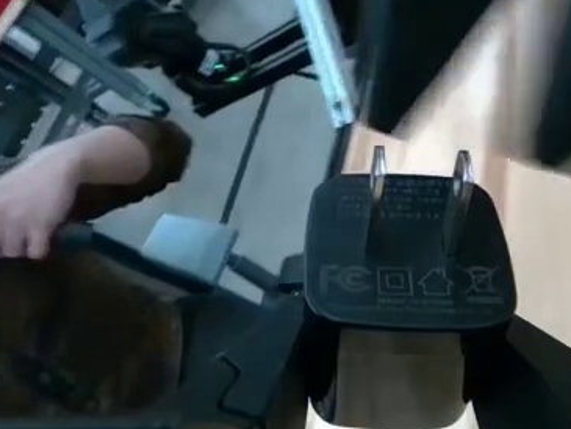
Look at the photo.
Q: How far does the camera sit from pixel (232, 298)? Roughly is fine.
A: Somewhere near 89 cm.
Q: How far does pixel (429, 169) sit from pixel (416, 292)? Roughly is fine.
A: Somewhere around 29 cm.
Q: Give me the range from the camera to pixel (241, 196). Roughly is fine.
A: 216 cm or so.
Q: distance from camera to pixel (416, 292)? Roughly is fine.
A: Its depth is about 7 cm.
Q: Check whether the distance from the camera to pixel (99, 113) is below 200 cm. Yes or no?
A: no
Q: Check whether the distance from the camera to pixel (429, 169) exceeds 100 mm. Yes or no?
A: yes
